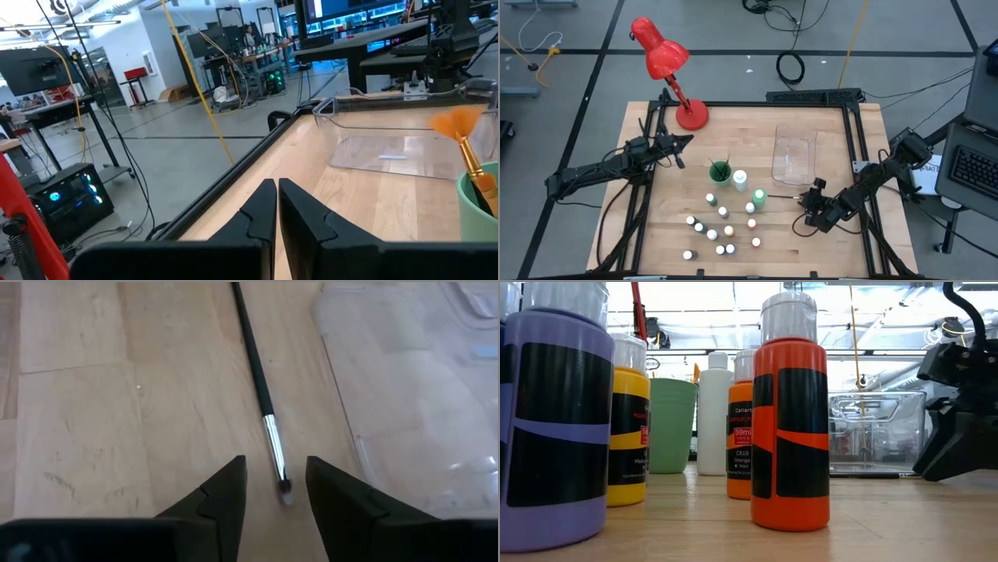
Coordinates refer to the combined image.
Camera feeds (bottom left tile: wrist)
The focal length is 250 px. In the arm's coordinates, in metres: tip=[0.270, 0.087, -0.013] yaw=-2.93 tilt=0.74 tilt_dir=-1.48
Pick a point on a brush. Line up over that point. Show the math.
Brush: pixel (261, 391)
Where the gripper would land: (274, 466)
Gap right in the image ~ -0.006 m
Gap up in the image ~ 0.035 m
Image right, in the arm's axes = (cos(yaw), sin(yaw)) = (cos(-2.93), sin(-2.93)) = (-0.978, -0.210)
Image up, in the arm's axes = (-sin(yaw), cos(yaw)) = (0.210, -0.978)
Move = gap right * image right + gap up * image up = -0.006 * (-0.978, -0.210) + 0.035 * (0.210, -0.978) = (0.013, -0.033) m
Goal = tip + move = (0.270, 0.087) + (0.013, -0.033) = (0.283, 0.054) m
Distance to move = sqrt(0.013**2 + (-0.033)**2) = 0.035 m
Lined up before the move (within 0.02 m)? 0.035 >= 0.02, so no
